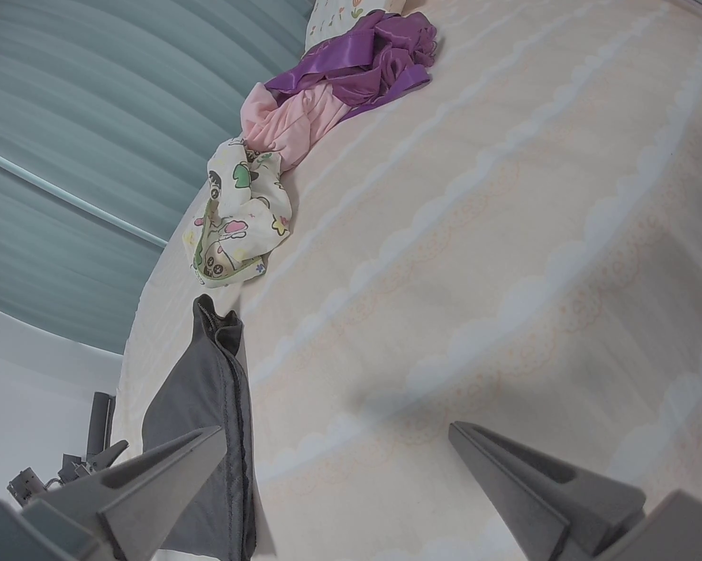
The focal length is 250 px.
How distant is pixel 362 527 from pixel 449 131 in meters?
0.26

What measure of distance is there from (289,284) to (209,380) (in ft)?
0.41

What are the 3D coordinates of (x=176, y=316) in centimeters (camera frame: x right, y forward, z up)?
(-36.5, 43.6, -7.0)

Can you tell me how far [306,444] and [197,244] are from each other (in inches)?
8.49

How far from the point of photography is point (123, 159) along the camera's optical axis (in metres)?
1.01

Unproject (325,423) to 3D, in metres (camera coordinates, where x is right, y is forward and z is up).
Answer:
(-0.014, 0.131, -0.085)

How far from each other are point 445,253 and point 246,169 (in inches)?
9.26

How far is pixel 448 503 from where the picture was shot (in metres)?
0.08

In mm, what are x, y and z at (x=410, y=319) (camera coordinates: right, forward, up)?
(32, 129, -20)

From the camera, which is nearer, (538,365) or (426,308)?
(538,365)

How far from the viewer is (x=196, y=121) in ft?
3.57

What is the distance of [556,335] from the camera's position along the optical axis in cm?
8.3

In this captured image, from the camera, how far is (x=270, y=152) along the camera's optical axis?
0.30 m

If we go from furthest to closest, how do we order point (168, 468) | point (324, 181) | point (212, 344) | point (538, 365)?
point (324, 181) → point (212, 344) → point (538, 365) → point (168, 468)

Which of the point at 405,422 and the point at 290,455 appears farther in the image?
the point at 290,455

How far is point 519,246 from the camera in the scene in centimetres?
10.8

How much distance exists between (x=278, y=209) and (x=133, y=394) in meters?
0.76

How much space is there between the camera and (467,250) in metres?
0.12

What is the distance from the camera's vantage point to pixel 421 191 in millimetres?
162

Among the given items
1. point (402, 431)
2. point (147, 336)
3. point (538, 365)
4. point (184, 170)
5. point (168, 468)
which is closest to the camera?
point (168, 468)

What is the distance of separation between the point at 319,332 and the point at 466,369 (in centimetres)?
9.9

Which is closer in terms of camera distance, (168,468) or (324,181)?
(168,468)

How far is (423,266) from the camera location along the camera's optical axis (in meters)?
0.14
